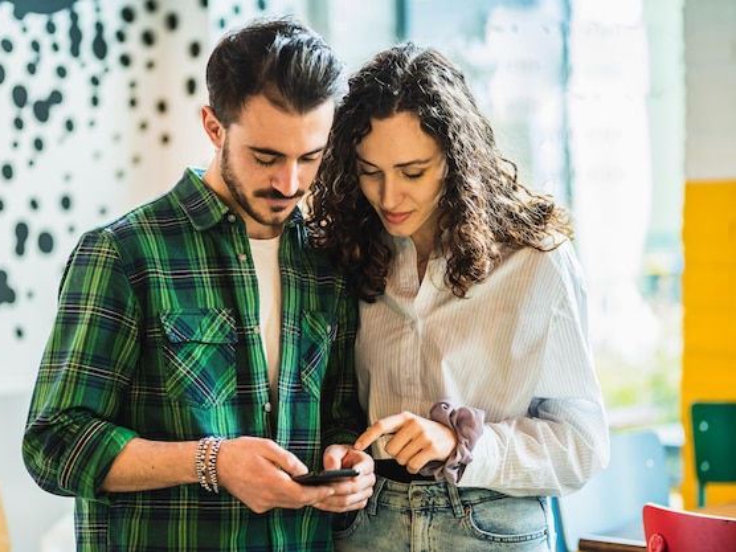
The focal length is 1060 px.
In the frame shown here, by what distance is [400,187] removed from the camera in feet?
6.65

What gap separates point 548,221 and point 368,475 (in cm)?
67

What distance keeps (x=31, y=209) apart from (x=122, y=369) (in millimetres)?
2456

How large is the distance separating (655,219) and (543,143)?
2.07ft

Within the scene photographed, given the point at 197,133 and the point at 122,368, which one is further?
the point at 197,133

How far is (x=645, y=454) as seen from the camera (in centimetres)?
336

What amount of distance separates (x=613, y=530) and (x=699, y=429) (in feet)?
2.32

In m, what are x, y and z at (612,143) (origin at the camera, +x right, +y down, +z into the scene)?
(1.13, -0.61, 4.90)

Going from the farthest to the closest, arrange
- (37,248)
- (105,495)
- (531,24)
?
(531,24) > (37,248) > (105,495)

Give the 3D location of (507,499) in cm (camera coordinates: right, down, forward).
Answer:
(27, 43, 203)

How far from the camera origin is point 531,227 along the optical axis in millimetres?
2148

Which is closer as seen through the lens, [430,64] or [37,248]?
[430,64]

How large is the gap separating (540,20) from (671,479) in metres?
2.27

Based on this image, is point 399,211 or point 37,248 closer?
point 399,211

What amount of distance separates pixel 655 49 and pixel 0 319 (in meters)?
3.03

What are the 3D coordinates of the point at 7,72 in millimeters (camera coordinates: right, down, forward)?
(-1357, -767, 3982)

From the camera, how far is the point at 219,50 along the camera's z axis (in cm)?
194

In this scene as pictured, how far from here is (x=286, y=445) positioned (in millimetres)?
1922

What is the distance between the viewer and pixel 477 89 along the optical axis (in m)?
4.99

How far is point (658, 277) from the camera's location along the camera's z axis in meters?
5.02

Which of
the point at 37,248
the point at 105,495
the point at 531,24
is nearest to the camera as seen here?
the point at 105,495

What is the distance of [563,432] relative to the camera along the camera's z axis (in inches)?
81.2

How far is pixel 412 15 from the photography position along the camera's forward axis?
514 centimetres
